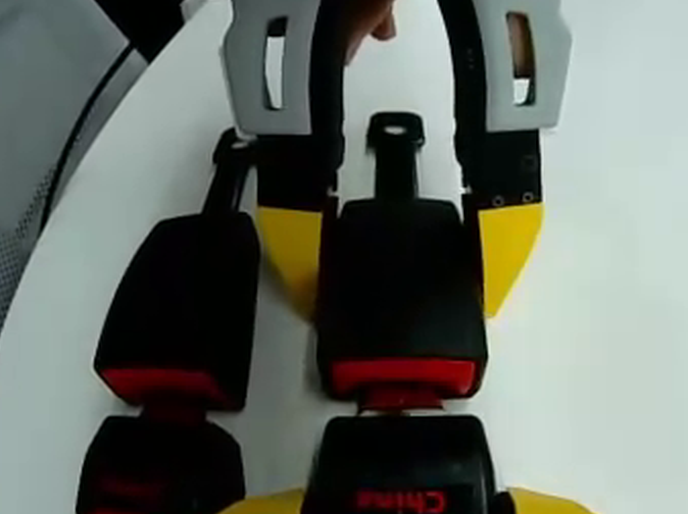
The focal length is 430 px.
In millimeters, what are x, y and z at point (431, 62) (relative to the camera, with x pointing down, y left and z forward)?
(-141, -60, 286)

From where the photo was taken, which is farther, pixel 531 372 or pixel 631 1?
pixel 631 1

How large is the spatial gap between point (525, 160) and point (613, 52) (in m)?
0.302

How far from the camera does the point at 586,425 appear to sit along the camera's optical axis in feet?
0.440

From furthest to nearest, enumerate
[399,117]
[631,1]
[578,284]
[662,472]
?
[631,1] → [399,117] → [578,284] → [662,472]

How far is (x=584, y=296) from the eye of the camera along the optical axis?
0.166m

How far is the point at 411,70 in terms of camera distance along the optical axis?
278 mm

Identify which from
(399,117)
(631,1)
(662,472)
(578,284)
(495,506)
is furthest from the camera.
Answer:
(631,1)

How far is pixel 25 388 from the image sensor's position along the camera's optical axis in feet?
0.521

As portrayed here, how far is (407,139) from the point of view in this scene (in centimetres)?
20.6

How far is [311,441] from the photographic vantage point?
14.1 centimetres

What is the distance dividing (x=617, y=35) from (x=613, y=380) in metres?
0.371

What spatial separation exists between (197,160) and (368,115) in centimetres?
10.3

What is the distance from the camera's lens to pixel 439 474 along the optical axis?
0.103 m

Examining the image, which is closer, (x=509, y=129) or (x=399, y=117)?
(x=509, y=129)

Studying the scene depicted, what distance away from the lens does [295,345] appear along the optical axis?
0.537ft

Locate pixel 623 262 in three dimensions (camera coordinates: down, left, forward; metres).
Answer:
(0.001, -0.132, 0.175)

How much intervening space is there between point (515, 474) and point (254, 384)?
0.100 m

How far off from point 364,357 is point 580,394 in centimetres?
8.8

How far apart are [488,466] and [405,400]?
1.42 inches

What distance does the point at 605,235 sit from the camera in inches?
7.28

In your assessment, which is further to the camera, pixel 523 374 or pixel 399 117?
pixel 399 117

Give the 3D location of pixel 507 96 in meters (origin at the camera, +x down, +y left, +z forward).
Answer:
(-0.049, -0.047, 0.117)
